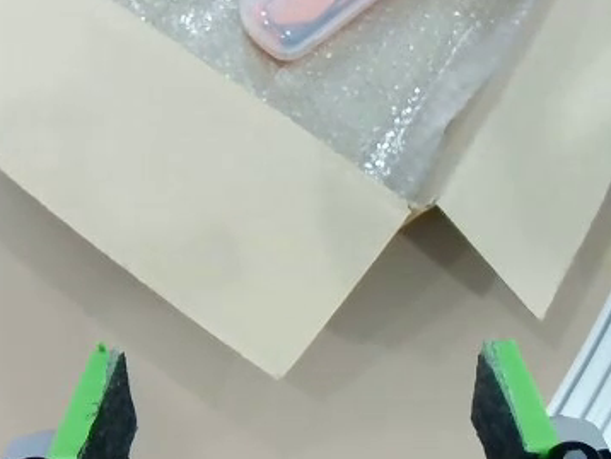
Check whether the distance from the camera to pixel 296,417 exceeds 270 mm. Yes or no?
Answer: yes
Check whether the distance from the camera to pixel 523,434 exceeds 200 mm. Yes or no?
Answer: no
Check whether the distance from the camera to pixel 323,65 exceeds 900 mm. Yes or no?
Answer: no
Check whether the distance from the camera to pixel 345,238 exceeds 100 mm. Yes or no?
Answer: yes
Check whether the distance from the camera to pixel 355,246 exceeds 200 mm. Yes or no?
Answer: yes
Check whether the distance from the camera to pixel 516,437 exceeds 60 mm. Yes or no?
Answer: yes
